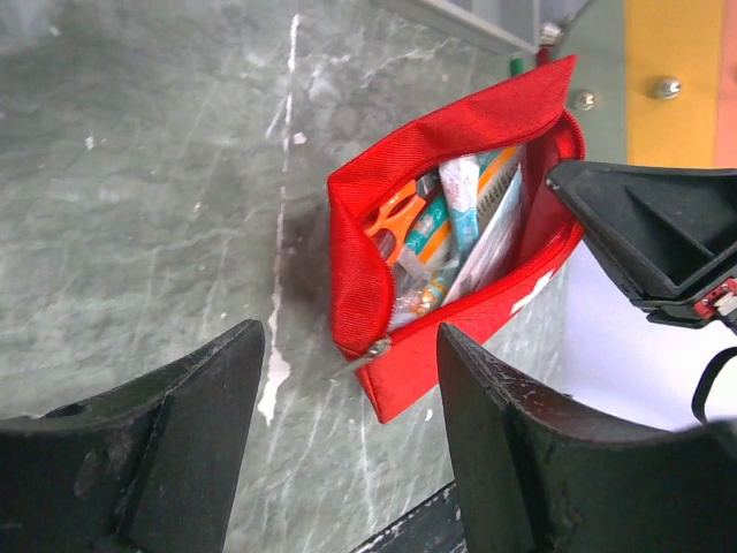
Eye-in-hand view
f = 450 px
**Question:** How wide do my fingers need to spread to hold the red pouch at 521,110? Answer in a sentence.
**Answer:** The physical width of the red pouch at 521,110 comes out to 10.6 centimeters.

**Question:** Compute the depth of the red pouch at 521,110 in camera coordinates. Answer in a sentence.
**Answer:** The distance between the lens and the red pouch at 521,110 is 19.4 centimeters.

